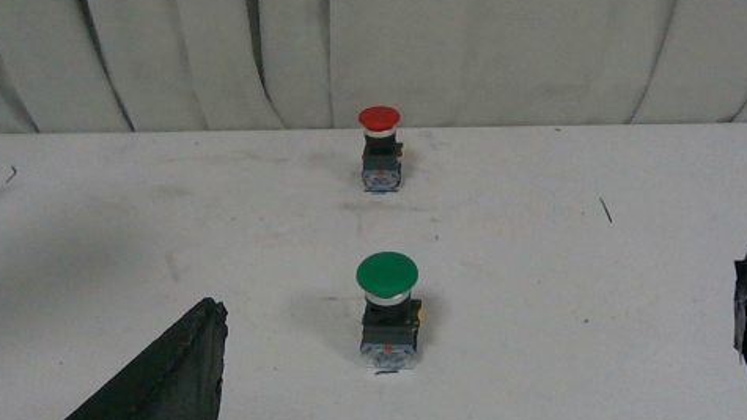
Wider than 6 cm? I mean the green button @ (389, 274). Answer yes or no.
No.
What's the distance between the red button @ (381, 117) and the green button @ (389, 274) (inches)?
8.4 in.
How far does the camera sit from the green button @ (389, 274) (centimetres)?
38.3 cm.
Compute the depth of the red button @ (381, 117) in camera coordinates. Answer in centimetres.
56.5 cm.
